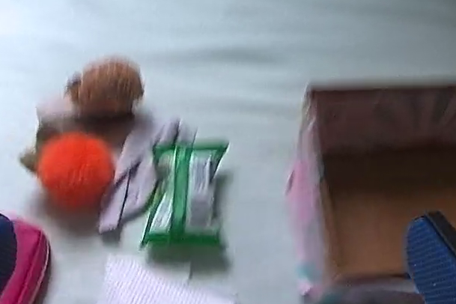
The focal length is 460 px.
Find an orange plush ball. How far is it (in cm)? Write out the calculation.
Position in the image: (77, 168)
Opposite edges: (75, 132), (75, 210)
Apparent size = 210 − 132 = 78 px
True size ≈ 7.5 cm
Depth = focal length × true size / apparent size = 460 × 7.5 / 78 = 44.2 cm
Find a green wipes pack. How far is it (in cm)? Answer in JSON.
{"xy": [180, 208], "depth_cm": 39.4}
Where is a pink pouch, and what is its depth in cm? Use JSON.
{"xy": [19, 296], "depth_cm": 34.5}
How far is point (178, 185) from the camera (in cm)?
40.7
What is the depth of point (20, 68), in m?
0.56
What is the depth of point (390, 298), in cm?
30.7
